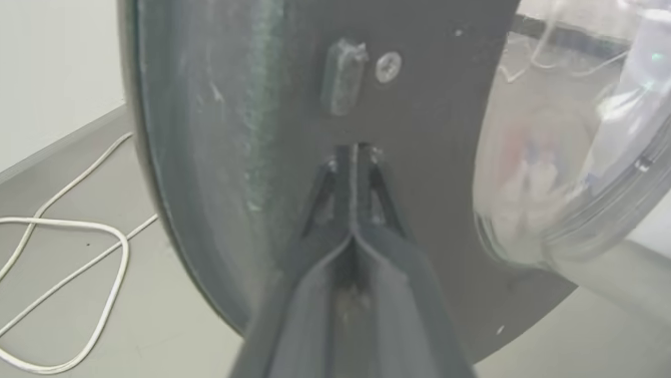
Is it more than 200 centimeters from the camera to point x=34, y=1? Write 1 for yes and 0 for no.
0
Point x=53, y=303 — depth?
approx. 71.6 centimeters
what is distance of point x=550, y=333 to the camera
approx. 62.1 centimeters
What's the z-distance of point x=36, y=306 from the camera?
approx. 71.7 centimeters
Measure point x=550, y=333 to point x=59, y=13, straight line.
approx. 80.8 centimeters
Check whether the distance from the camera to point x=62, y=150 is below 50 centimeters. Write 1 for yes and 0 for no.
0
